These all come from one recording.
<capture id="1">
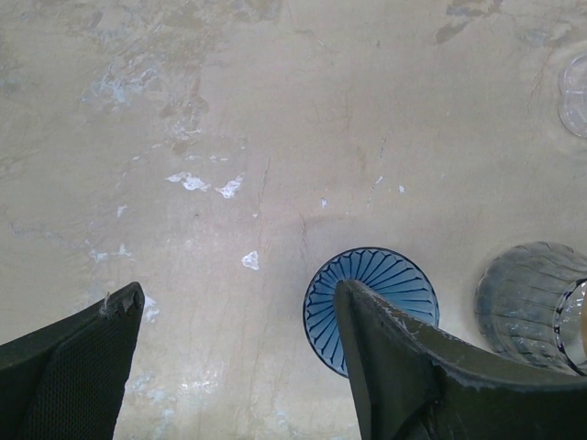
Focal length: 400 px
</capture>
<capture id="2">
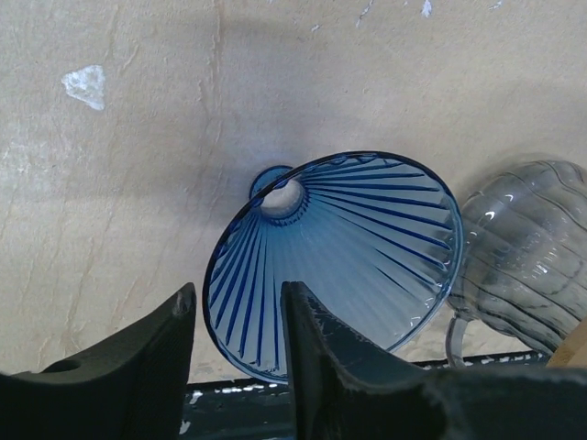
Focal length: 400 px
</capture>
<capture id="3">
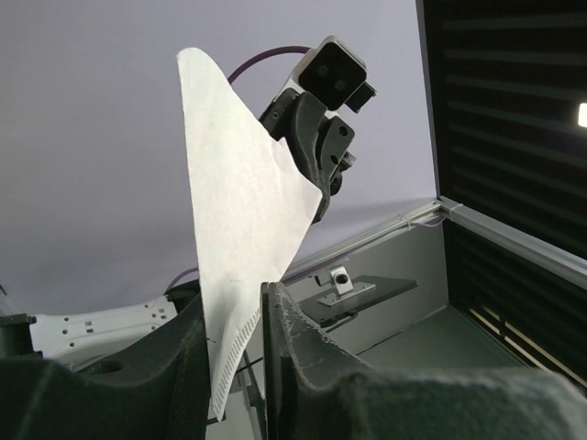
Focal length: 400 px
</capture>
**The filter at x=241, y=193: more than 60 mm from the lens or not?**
Yes.

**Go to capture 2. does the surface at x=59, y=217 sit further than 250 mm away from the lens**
No.

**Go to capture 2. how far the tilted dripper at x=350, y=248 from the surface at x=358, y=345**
About 95 mm.

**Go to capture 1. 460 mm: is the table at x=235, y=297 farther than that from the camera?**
No.

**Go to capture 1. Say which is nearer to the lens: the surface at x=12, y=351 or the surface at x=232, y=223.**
The surface at x=12, y=351 is nearer the lens.

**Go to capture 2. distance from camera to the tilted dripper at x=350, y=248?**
It's roughly 184 mm from the lens.

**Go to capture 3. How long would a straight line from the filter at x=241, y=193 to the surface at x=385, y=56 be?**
Somewhere around 737 mm.

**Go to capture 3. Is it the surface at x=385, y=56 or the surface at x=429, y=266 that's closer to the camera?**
The surface at x=385, y=56 is nearer the lens.

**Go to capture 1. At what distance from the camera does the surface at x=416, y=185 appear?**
Its depth is about 366 mm.

